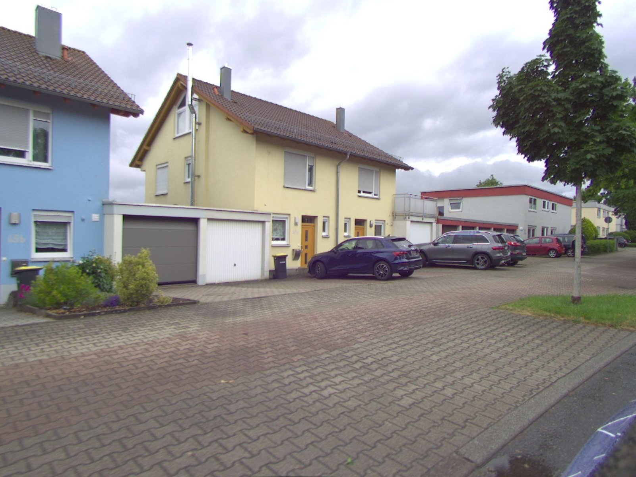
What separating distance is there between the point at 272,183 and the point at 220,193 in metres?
2.71

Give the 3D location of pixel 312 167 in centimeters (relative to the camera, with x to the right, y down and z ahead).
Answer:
(-27, -313, 1803)

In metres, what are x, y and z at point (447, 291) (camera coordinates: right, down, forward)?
(3.10, 1.22, 9.70)

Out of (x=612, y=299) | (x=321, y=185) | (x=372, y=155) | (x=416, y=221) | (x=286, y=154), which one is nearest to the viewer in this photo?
(x=612, y=299)

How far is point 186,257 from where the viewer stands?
12614mm

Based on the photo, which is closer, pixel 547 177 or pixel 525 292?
pixel 547 177

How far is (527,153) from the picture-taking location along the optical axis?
8964mm

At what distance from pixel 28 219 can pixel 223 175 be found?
8.12 m

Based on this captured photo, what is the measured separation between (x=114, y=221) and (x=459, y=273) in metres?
11.6

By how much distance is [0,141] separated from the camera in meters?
9.62

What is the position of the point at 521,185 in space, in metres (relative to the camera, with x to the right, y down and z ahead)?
(18.08, -4.54, 36.31)

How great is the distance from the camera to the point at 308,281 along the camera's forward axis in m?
12.6

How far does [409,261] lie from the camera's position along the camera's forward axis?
12622mm

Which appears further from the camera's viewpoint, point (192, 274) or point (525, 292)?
point (192, 274)

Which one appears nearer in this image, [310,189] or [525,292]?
[525,292]

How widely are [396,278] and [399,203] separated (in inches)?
412

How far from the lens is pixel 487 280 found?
41.5 feet

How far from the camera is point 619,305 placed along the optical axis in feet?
24.9

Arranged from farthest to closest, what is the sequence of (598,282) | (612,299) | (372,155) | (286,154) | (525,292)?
(372,155) > (286,154) > (598,282) > (525,292) > (612,299)

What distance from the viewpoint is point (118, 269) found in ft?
22.2

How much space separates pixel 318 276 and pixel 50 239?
8.58m

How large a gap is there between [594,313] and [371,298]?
12.5 ft

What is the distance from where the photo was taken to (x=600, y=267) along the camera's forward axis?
19.9 meters
